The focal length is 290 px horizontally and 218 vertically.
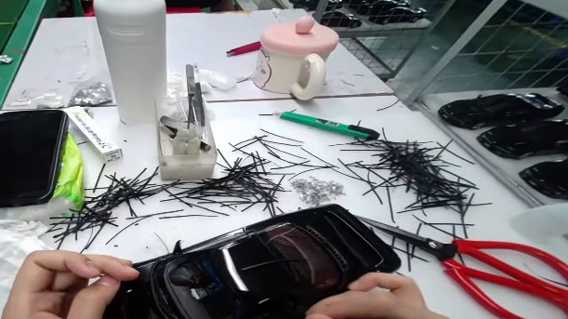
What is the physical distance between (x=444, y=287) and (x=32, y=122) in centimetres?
46.7

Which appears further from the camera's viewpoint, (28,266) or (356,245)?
(356,245)

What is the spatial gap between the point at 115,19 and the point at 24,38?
1.509 feet

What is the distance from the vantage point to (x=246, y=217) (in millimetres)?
294

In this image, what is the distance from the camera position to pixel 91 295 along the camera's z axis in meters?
0.117

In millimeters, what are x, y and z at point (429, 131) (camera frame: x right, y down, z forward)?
(178, -39, 501)

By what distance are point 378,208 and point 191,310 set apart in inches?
9.57

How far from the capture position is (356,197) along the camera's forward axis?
0.358 m

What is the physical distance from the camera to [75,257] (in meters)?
0.124

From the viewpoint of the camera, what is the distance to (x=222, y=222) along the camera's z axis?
0.279 m

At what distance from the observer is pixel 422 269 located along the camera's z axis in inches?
11.67

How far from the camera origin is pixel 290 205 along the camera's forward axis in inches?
12.69

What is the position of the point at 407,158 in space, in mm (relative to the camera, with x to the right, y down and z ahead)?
(138, 6, 433)

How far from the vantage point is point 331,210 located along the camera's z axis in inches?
10.64

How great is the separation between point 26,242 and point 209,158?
0.199 meters

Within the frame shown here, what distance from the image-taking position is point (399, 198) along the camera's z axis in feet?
1.212

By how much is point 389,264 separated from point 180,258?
0.510ft

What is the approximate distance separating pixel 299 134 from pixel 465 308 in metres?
0.291

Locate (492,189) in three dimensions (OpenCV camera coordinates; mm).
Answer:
(218, 53, 420)
